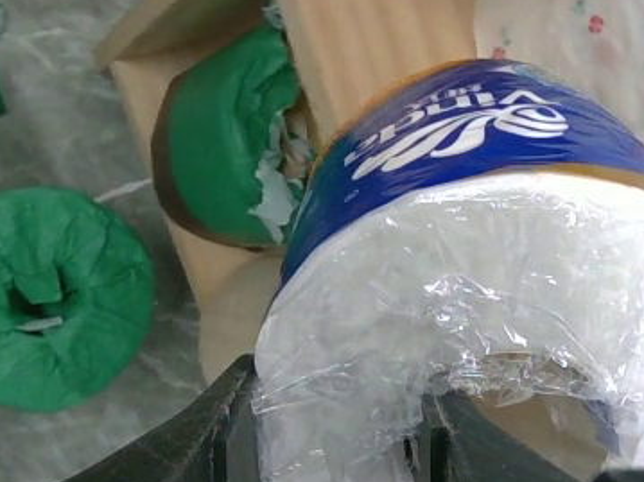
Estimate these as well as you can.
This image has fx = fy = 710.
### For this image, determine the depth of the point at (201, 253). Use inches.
The point at (201, 253) sits about 17.7 inches away.

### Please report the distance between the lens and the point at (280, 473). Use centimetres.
About 13.5 centimetres from the camera.

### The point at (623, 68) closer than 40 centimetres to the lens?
Yes

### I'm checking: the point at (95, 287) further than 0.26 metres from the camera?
Yes

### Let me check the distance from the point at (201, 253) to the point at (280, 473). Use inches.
The distance is about 12.7 inches.

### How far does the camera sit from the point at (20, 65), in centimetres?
46.3 centimetres from the camera.

